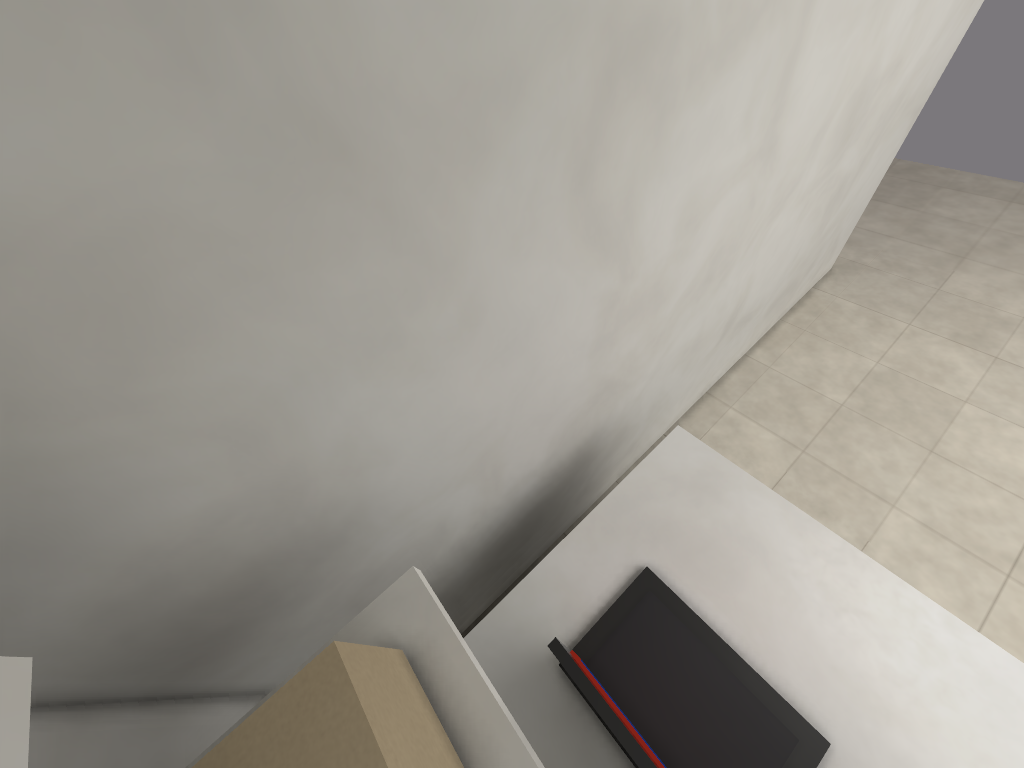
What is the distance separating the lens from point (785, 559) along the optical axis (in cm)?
98.3

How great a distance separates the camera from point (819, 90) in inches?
44.60

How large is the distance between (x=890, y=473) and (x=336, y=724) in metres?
2.546

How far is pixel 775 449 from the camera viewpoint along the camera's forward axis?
206.6 centimetres

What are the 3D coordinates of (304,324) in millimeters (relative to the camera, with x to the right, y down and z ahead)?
(-283, -81, 530)

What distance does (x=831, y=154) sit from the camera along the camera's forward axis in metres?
1.490

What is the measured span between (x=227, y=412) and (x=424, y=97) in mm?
480

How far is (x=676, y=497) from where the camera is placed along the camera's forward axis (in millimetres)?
1120

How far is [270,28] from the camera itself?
35.8 centimetres

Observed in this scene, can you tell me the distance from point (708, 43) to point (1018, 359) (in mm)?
2814

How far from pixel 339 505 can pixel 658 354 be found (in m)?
1.189

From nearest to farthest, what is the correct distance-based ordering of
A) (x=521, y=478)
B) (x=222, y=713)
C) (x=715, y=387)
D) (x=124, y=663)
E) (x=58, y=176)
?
(x=58, y=176) < (x=124, y=663) < (x=222, y=713) < (x=521, y=478) < (x=715, y=387)

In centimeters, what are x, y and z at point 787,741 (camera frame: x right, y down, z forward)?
(55.2, 71.6, 77.9)

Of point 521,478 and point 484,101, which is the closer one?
point 484,101

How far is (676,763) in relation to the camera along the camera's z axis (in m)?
0.788

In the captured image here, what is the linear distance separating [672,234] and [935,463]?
1.998 metres

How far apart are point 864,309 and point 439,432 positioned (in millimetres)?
2978

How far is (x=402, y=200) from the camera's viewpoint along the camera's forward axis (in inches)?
20.61

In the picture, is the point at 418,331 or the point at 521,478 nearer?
the point at 418,331

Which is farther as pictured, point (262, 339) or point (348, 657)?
point (262, 339)

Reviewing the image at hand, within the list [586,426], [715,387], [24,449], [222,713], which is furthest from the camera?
[715,387]

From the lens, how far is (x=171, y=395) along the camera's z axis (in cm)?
47.2

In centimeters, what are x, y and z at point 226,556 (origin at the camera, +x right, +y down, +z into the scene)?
(-48.7, 29.4, 66.4)
